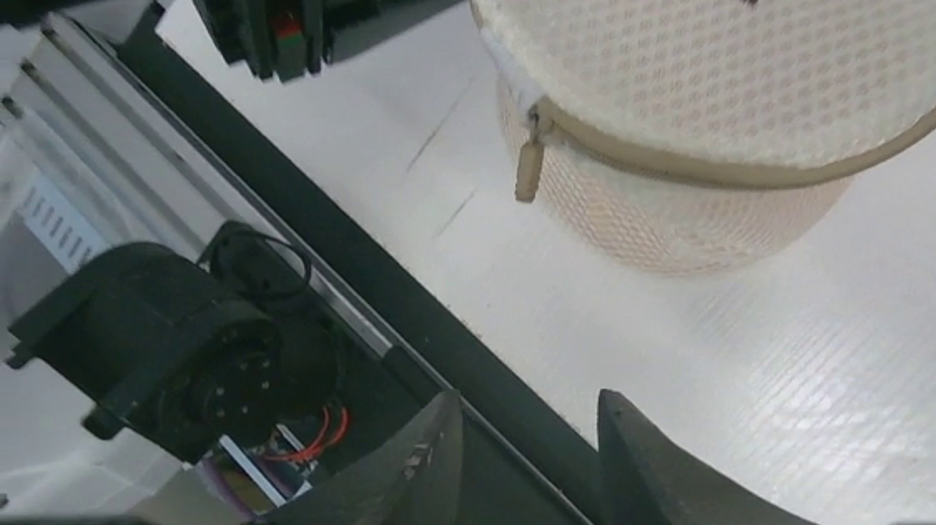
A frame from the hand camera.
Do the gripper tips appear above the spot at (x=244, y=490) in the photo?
yes
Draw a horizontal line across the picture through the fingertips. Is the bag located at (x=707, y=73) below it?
no
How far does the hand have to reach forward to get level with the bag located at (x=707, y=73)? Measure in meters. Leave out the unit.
0.064
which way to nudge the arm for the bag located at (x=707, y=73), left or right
right
